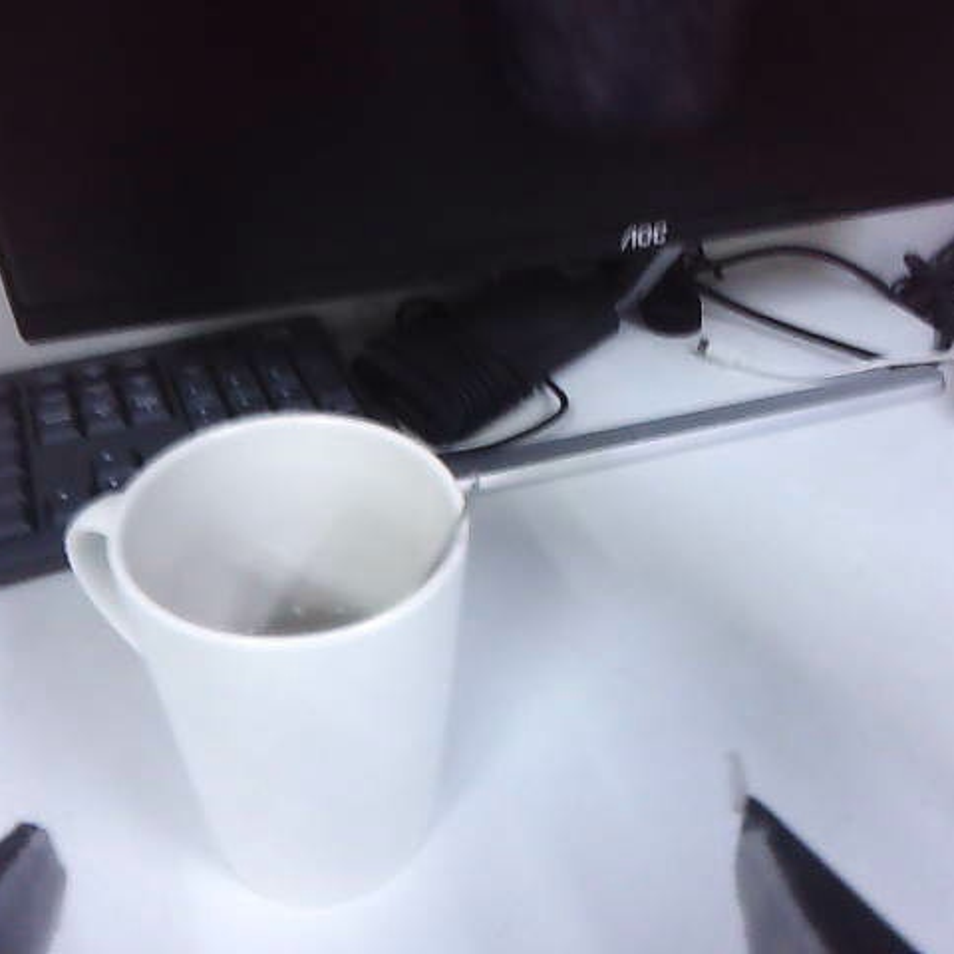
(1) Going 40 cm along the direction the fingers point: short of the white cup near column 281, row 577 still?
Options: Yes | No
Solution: No
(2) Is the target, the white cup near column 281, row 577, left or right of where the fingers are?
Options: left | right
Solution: left
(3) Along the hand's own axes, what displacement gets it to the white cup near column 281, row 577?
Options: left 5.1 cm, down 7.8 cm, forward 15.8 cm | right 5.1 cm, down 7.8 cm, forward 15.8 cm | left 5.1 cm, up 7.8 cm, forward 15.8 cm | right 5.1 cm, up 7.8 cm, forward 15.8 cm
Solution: left 5.1 cm, down 7.8 cm, forward 15.8 cm
